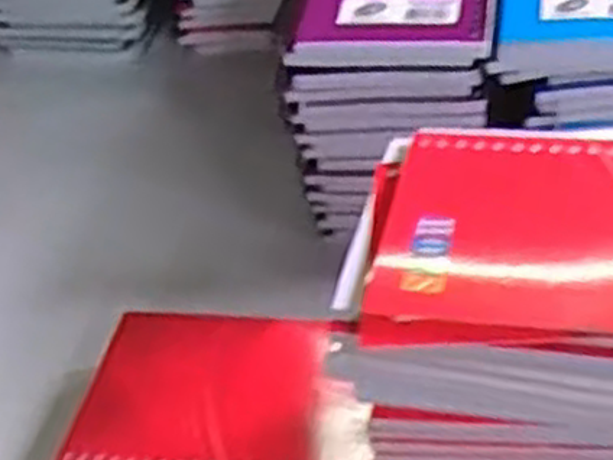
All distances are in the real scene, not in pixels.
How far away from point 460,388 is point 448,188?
0.064m

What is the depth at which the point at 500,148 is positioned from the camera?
34.9 centimetres

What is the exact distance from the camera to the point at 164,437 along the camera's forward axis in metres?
0.429

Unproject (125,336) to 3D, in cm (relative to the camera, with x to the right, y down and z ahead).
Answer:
(-7.4, 4.5, 46.4)

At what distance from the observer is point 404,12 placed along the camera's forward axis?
17.92 inches

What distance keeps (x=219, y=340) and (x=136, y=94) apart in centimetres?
25.5

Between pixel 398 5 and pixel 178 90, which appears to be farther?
pixel 178 90

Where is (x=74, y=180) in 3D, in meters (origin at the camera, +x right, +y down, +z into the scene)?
(-0.123, -0.027, 0.610)

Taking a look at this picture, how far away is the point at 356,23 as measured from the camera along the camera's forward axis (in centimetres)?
45.9

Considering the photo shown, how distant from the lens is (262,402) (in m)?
0.425

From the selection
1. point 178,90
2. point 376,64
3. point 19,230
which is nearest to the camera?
point 376,64

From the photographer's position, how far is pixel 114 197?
599 millimetres

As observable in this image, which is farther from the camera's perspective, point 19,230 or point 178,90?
point 178,90

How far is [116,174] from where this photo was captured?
1.999ft

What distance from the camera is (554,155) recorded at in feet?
1.115

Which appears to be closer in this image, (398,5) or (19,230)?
(398,5)

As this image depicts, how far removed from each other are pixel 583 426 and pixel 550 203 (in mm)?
71

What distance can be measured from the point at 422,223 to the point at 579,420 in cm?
7.9

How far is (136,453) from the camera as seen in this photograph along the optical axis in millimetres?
428

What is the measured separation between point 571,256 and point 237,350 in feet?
0.551

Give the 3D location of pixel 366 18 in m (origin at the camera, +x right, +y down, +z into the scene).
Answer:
(0.026, -0.090, 0.459)

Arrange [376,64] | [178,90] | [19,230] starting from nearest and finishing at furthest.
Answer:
[376,64]
[19,230]
[178,90]

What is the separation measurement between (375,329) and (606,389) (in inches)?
2.84
